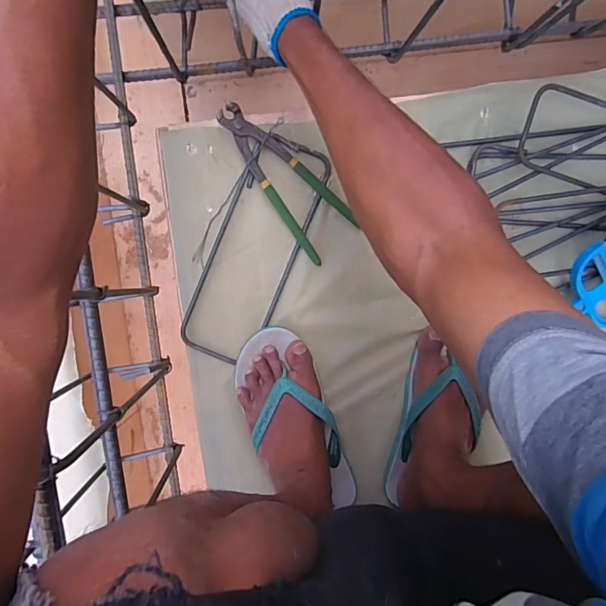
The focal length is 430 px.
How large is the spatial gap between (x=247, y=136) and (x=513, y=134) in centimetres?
33.2

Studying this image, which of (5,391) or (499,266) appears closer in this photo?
(5,391)

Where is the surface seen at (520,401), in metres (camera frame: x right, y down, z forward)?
(0.109, 0.050, 0.218)

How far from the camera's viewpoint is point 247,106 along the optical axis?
0.773 metres

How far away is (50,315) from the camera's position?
21.1 cm

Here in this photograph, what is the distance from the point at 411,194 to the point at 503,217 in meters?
0.314

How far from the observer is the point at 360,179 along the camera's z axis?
1.162ft

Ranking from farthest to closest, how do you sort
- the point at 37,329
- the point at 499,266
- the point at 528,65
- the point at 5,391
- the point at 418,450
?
the point at 528,65 > the point at 418,450 > the point at 499,266 > the point at 37,329 > the point at 5,391

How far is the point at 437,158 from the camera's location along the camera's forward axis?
1.068 feet

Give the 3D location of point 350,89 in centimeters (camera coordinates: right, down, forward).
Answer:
(3.9, -17.7, 36.1)

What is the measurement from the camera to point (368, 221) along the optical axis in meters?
0.353

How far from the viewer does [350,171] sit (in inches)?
14.27

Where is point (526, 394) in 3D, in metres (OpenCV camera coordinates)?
(0.111, 0.045, 0.216)

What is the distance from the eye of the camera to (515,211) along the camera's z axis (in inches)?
22.13

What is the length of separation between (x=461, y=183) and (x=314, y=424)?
0.343 meters

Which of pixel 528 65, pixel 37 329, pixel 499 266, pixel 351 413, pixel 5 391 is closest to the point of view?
pixel 5 391

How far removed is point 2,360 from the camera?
0.619ft

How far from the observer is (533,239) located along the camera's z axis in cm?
56.5

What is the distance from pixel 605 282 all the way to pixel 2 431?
2.097ft

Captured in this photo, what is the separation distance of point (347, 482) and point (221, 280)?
12.63 inches

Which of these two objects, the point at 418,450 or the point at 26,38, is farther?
the point at 418,450

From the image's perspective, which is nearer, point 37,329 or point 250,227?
point 37,329

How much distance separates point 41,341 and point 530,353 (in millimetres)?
241
